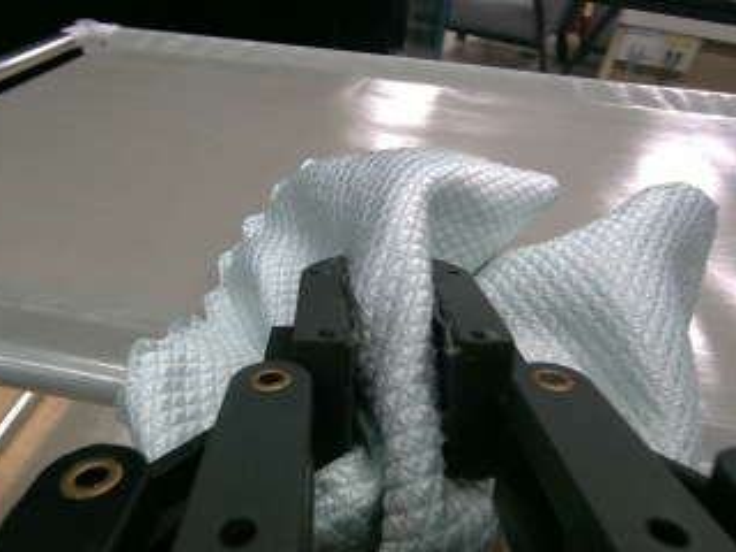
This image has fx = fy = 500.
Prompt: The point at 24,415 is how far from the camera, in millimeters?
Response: About 308 mm.

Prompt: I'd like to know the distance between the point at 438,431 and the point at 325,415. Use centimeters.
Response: About 1.9 cm.

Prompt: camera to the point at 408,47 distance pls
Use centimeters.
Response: About 161.7 cm.

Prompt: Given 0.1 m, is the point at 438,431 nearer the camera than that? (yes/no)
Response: Yes.

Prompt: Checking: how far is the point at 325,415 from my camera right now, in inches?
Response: About 3.1 in.

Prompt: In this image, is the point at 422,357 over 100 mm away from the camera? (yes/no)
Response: No.

